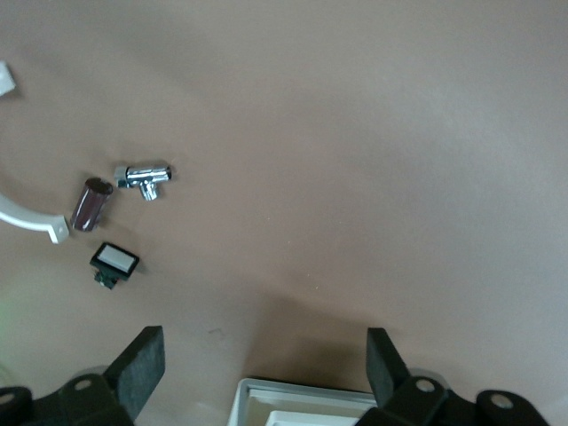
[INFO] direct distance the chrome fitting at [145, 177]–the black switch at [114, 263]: 5.0 inches
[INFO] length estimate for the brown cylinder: 2.6 inches
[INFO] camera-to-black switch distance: 16.7 inches
